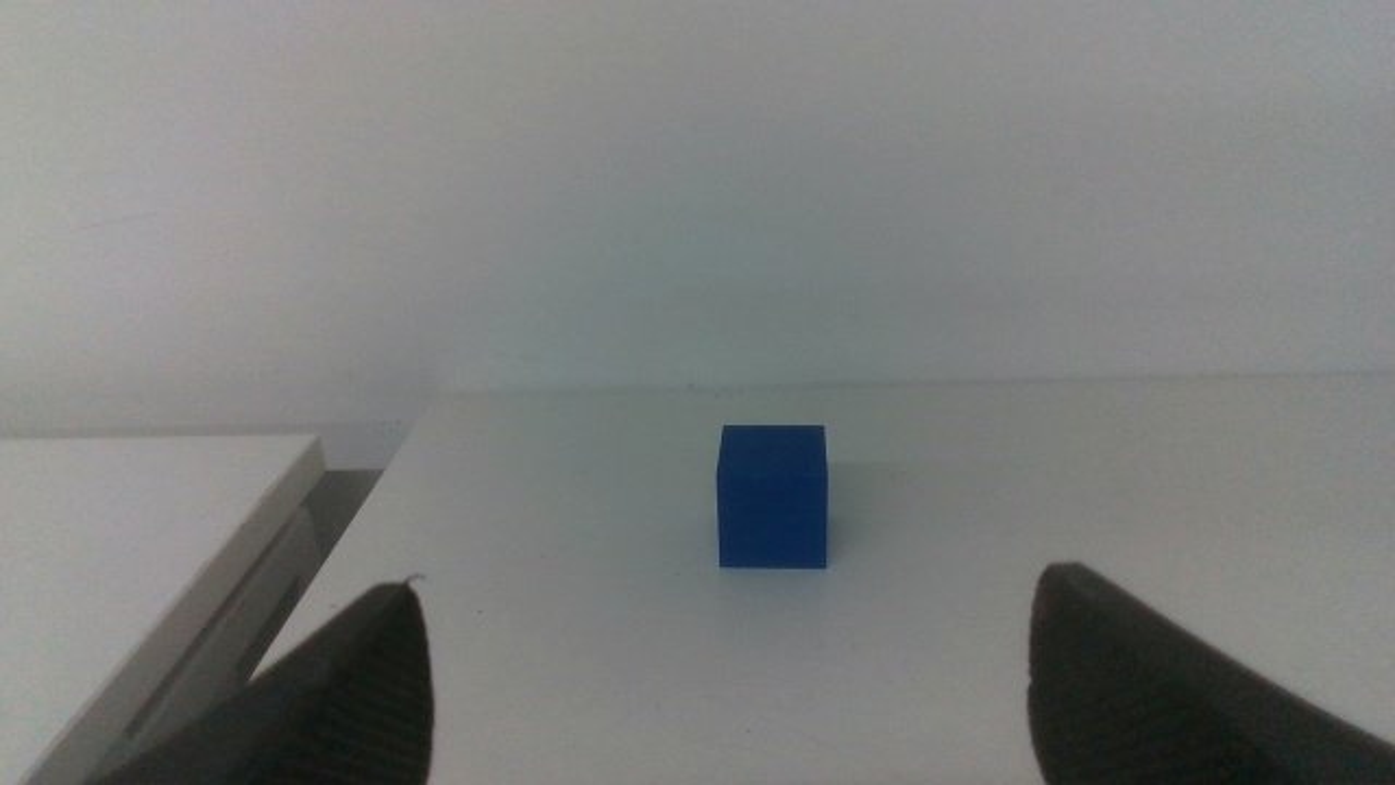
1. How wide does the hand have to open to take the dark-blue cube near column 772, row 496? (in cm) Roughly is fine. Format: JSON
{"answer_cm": 5}
